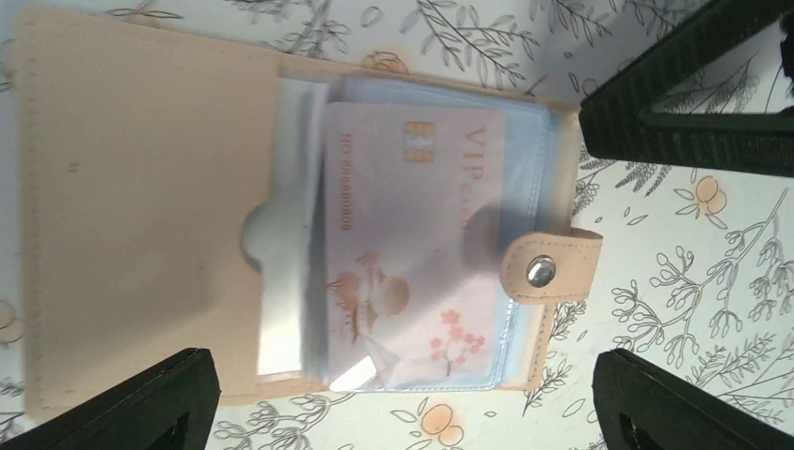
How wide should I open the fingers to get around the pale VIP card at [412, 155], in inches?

2.1 inches

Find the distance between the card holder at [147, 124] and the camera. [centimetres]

11.2 centimetres

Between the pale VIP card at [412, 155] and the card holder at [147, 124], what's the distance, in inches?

2.9 inches

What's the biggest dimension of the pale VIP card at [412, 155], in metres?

0.087 metres

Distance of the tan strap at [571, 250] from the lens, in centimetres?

12.3 centimetres

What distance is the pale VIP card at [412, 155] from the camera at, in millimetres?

118 millimetres

